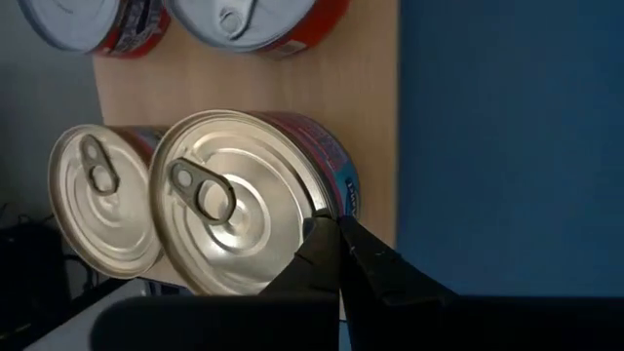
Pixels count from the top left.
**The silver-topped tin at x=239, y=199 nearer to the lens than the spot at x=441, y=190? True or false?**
true

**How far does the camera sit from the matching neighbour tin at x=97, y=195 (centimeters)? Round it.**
17cm

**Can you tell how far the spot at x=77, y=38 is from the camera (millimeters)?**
166mm

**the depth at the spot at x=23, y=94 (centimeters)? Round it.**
151cm

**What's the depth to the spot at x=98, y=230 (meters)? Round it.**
0.18m

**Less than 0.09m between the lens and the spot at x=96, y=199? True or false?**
false

